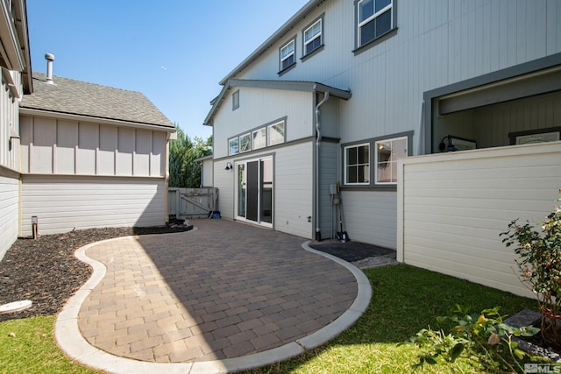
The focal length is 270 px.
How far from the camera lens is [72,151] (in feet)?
28.0

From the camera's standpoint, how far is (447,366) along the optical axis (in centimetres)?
220

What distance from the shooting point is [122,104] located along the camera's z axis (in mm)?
10430

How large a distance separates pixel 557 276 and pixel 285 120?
7.56 m

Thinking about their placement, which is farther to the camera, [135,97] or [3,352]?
[135,97]

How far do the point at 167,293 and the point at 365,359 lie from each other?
2768mm

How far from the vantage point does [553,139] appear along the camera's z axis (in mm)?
6008

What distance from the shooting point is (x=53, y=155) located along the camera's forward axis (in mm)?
8219

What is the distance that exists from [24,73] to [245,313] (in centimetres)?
905

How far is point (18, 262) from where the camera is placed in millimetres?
5141

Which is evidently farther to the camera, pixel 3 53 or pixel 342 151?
pixel 342 151

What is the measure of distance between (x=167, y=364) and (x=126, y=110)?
1004 cm

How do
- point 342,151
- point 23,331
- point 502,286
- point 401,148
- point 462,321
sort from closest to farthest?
point 462,321 → point 23,331 → point 502,286 → point 401,148 → point 342,151

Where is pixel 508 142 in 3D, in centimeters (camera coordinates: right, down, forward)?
(562, -110, 659)

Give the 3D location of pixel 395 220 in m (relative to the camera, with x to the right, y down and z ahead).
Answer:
(2.77, 0.80, 6.43)

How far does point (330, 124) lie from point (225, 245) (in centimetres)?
448

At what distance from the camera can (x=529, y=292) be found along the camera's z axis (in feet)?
11.8

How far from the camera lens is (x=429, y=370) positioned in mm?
2207

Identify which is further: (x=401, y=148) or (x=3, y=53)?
(x=401, y=148)

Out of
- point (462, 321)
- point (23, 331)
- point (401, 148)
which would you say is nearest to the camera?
point (462, 321)

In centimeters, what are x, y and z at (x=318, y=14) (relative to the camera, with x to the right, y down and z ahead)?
(122, -554, 859)

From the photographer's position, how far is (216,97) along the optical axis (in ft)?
45.8

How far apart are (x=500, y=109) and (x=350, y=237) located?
4931 millimetres
